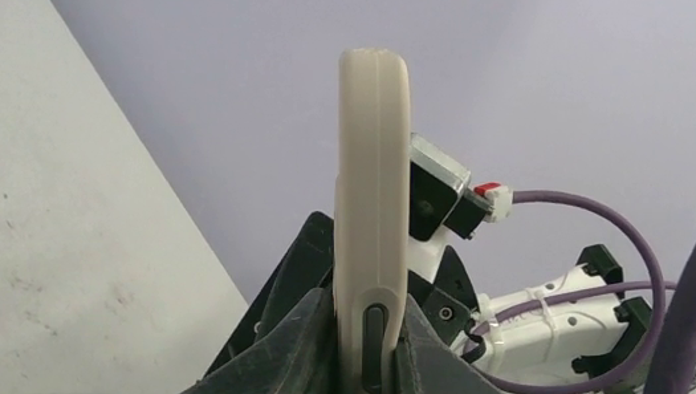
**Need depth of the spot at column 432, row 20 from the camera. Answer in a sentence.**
Seen from the camera, the spot at column 432, row 20 lies at a depth of 81.1 cm.

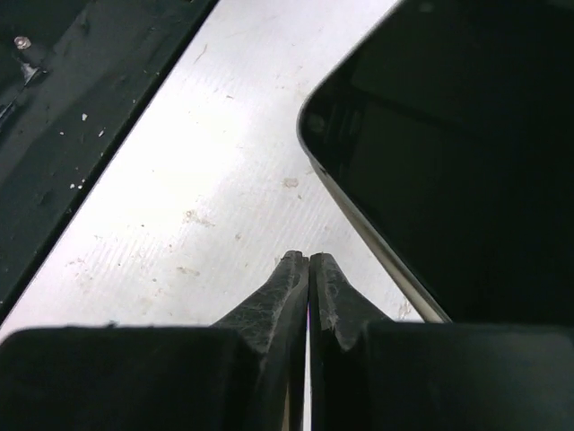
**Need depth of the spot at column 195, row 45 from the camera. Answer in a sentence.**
Seen from the camera, the spot at column 195, row 45 lies at a depth of 27.8 cm.

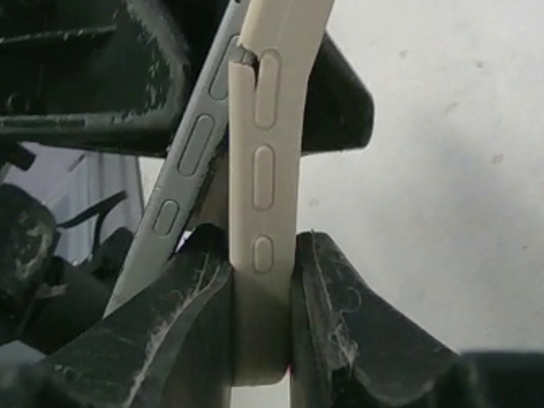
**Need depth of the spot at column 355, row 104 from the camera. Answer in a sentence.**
Seen from the camera, the spot at column 355, row 104 lies at a depth of 16.4 cm.

